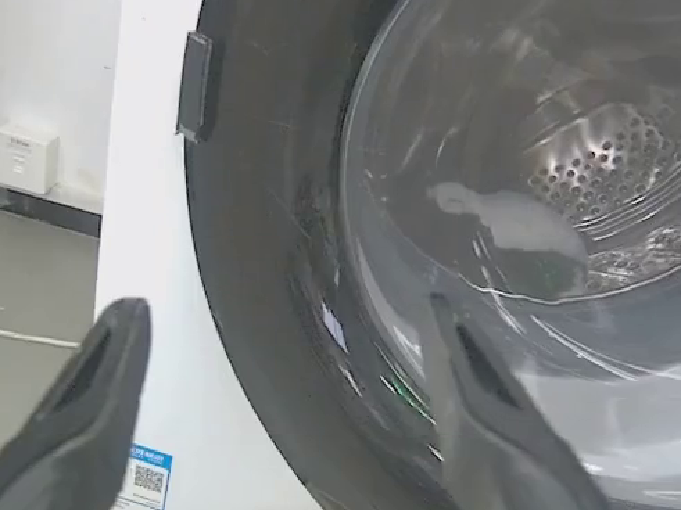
### Along the optical axis, what's the offset from point (487, 10) to point (182, 356), in inches?
4.5 inches

### Would you say point (670, 505) or point (217, 499) is farther from the camera?
Point (217, 499)

### What's the camera depth reading for point (229, 345), in inches?
18.4 inches

### Is point (612, 64) out past 27 inches from the camera?
No

### Length of the straight line joining point (217, 499) and point (487, 10), in inches?
17.4 inches

### Estimate how far point (229, 345) lies from point (182, 356) in the physical scene. I need it in inches.
2.8 inches

### What is the distance between the camera and point (401, 438), in inches?
18.5 inches

